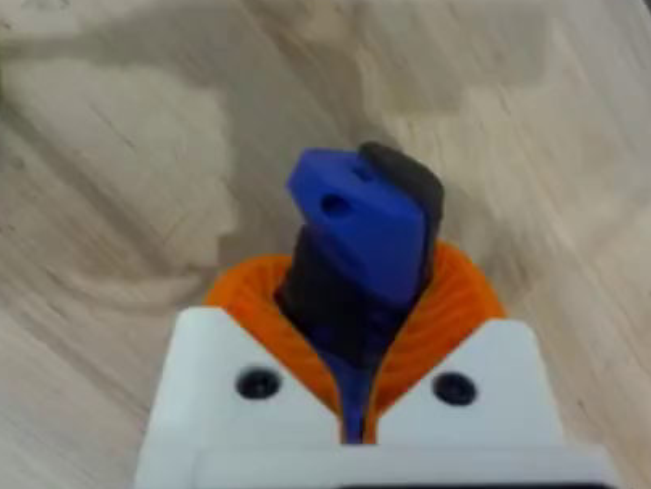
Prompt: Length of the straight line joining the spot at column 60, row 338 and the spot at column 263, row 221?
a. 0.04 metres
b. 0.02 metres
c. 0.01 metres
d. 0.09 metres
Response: d

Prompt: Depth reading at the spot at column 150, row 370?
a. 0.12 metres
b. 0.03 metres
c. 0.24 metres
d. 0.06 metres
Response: c

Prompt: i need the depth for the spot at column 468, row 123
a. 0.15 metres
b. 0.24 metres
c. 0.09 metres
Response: b

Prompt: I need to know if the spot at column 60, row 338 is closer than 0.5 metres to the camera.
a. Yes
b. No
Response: a

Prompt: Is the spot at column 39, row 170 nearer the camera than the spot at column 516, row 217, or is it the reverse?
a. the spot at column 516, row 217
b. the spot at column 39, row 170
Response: b

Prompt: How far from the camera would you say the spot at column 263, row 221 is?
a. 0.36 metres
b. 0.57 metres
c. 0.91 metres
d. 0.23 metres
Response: d

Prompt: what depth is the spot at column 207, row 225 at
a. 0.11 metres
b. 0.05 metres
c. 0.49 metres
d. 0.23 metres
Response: d

